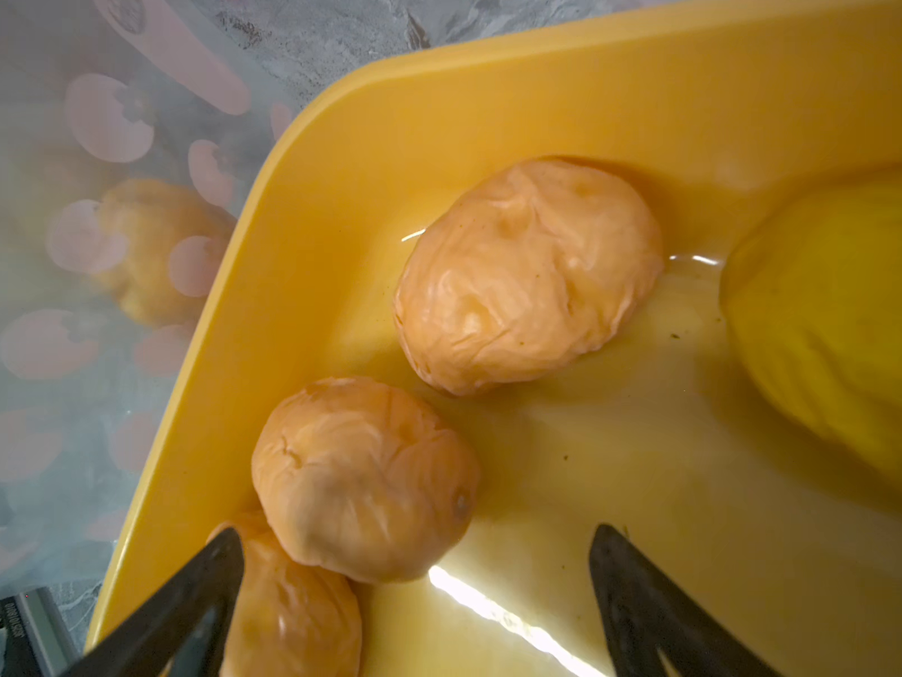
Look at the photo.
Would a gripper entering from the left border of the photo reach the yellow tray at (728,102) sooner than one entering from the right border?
no
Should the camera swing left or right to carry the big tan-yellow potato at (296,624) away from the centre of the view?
right
